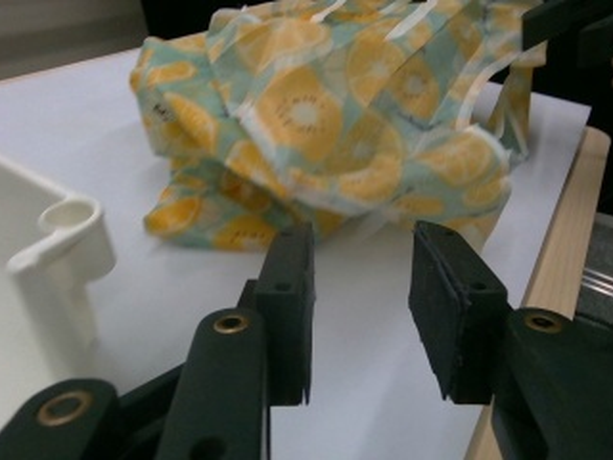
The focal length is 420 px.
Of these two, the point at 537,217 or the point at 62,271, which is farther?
the point at 537,217

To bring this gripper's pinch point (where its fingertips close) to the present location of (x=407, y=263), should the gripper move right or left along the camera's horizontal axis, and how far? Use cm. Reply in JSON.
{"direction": "right", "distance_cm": 5.0}

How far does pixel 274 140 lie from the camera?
0.202m

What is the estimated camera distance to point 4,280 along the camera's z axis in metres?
0.229

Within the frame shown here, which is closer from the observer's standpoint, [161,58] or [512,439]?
[512,439]

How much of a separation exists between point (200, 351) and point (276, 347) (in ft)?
0.054

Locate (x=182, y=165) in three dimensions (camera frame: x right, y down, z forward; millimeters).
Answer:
(-77, -40, 264)

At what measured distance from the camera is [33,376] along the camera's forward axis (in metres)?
0.189

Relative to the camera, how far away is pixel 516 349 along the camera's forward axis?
0.211ft

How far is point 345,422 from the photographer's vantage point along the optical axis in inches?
7.11

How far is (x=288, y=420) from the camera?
0.180 meters

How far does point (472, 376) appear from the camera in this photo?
3.00 inches

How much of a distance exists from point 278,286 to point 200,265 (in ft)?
0.593

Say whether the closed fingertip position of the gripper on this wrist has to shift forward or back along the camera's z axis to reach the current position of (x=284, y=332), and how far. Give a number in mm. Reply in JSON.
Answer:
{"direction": "back", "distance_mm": 37}

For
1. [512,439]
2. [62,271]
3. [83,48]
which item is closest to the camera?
[512,439]

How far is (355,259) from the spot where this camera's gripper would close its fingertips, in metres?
0.150

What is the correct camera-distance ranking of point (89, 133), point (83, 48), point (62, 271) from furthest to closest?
point (83, 48) → point (89, 133) → point (62, 271)

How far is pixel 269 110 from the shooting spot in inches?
8.19

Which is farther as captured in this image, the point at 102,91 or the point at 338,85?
the point at 102,91

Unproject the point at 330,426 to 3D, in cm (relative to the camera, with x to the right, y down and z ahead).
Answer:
(1.0, 8.5, 17.9)

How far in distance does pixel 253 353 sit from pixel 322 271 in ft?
0.623

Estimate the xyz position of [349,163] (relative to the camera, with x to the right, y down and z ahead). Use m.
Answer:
(0.022, -0.034, 0.214)

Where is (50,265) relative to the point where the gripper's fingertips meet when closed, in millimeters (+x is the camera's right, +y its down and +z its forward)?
(-99, 4, 27)

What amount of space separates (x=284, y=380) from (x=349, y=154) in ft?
0.507

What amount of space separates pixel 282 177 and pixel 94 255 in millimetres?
86

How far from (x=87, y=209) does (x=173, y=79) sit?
0.105 metres

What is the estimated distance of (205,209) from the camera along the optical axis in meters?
0.263
